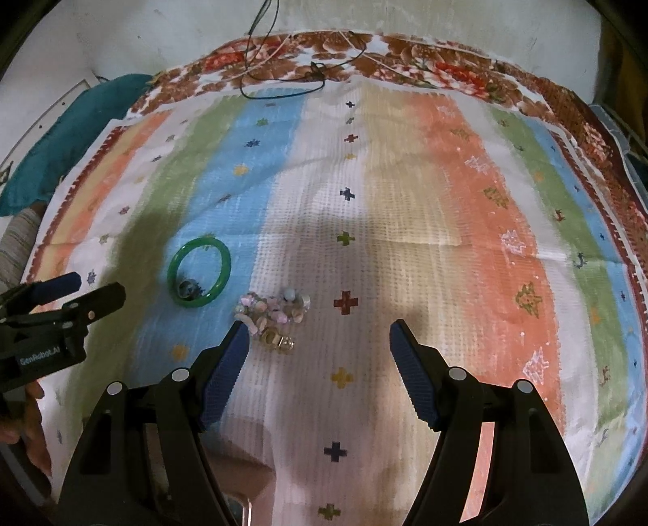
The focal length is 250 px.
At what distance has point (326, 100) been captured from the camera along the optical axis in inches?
14.60

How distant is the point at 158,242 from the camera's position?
244 millimetres

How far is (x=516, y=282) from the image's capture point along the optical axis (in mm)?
193

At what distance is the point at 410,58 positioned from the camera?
0.451 m

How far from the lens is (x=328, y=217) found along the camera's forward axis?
0.779 feet

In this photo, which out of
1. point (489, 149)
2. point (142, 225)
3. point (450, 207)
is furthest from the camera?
point (489, 149)

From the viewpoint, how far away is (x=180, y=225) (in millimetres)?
255

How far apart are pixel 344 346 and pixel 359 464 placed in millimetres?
93

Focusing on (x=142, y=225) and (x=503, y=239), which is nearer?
(x=503, y=239)

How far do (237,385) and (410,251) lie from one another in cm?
18.5

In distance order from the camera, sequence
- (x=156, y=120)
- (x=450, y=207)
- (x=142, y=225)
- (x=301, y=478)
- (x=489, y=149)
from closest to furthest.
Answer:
(x=301, y=478) → (x=450, y=207) → (x=142, y=225) → (x=489, y=149) → (x=156, y=120)

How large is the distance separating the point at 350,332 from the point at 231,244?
0.141 m

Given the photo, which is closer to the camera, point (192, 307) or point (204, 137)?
point (192, 307)

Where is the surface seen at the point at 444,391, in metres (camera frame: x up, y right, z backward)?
(-0.038, 0.036, -0.062)

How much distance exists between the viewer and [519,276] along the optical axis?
7.72 inches

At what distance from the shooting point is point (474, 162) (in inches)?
11.19

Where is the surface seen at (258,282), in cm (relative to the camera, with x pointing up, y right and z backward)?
(-1.5, -5.7, -21.0)

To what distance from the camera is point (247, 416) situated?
6.14 inches

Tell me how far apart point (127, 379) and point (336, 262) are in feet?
0.769

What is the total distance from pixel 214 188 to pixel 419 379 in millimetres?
297

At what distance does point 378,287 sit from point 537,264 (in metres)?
0.195

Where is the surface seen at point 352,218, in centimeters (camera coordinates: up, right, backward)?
(4.4, 2.8, -23.5)

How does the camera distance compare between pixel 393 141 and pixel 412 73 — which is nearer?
pixel 393 141
